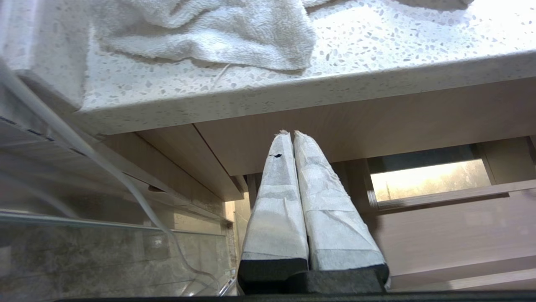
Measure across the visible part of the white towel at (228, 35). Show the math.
Actual span ≈ 12.5 cm
Opposite edges: (97, 35), (315, 35)
Apparent span = 315 − 97 = 218 px
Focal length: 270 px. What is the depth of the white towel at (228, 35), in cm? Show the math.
Distance = focal length × actual span ÷ apparent span = 270 × 12.5 ÷ 218 = 15.5 cm
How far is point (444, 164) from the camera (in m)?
0.74
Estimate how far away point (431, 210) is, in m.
0.68
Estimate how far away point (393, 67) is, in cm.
15.7
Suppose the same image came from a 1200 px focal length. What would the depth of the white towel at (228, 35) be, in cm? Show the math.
Distance = focal length × actual span ÷ apparent span = 1200 × 12.5 ÷ 218 = 68.8 cm
